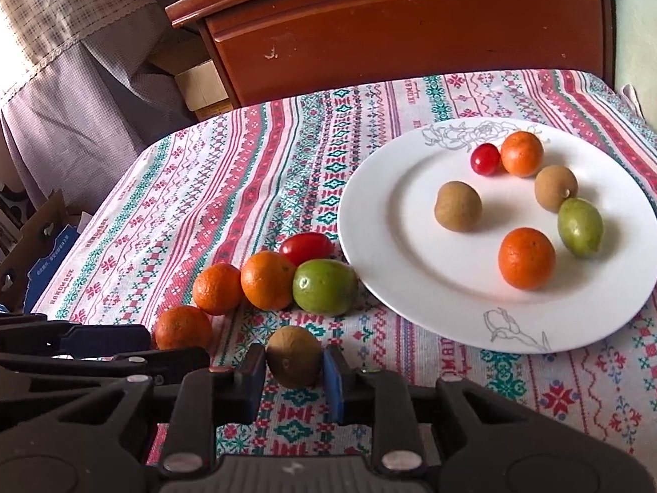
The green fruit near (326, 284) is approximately 0.03 m in width.
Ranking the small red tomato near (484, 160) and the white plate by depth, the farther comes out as the small red tomato.
